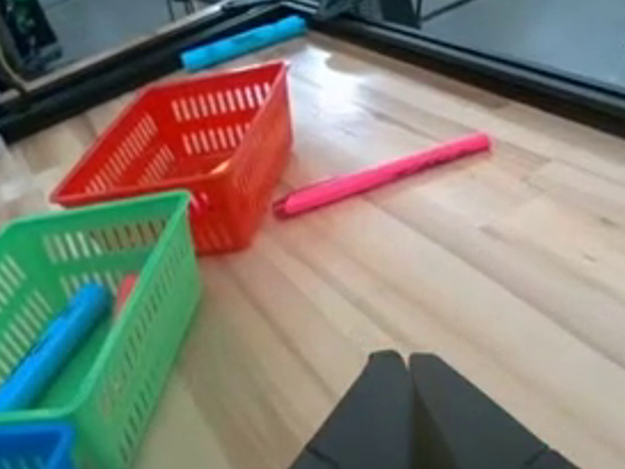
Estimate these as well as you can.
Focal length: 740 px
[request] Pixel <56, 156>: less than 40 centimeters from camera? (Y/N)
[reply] N
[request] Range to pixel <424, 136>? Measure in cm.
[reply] 48.7 centimeters
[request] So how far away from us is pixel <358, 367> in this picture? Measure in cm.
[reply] 32.3 centimeters
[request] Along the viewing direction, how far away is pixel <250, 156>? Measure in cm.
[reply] 42.7 centimeters
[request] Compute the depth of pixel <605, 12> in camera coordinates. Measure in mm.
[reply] 2835 millimeters
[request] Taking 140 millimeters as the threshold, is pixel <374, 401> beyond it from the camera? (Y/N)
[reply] N
